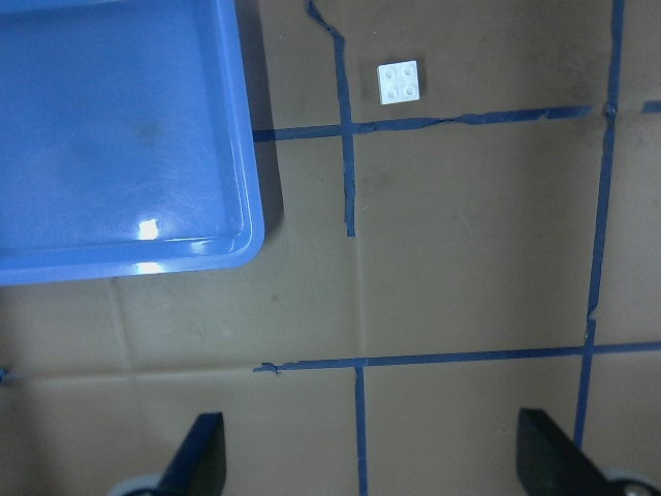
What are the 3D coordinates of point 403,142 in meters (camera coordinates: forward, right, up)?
(0.440, 0.065, 0.097)

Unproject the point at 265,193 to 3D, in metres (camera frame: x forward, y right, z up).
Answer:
(0.456, -0.063, 0.052)

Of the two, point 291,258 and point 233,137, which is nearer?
point 233,137

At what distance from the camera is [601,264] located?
471 millimetres

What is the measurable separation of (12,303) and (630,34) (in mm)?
639

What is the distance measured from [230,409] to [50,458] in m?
0.22

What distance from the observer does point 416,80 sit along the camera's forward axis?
40.6 cm

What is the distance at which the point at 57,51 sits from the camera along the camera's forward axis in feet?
1.38

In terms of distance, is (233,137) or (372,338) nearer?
(233,137)

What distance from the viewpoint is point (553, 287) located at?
18.87 inches

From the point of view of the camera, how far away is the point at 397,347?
50.1 cm

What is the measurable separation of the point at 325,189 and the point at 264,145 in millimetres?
69

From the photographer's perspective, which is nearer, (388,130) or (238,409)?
(388,130)

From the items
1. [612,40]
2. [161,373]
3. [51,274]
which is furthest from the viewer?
[161,373]

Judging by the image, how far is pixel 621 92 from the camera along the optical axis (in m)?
0.42

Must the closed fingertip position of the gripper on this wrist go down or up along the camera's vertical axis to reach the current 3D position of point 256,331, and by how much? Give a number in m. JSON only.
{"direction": "down", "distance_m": 0.029}

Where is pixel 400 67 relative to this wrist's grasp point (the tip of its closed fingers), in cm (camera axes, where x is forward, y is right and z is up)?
(24.2, 4.5, 20.9)

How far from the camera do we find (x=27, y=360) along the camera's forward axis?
1.680ft

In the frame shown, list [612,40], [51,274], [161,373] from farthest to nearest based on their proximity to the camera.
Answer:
[161,373], [51,274], [612,40]

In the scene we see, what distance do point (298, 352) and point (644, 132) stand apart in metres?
0.39

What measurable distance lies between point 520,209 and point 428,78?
0.494 feet

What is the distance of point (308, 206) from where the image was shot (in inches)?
18.06

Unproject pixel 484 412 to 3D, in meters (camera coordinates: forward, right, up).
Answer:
(0.523, 0.166, -0.179)

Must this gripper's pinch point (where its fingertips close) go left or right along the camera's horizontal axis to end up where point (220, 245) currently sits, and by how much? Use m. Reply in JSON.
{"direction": "left", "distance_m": 0.119}

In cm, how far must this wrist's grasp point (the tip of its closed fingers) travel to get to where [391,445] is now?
41.4

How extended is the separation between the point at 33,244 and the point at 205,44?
0.850 ft

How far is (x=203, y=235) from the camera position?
1.534 feet
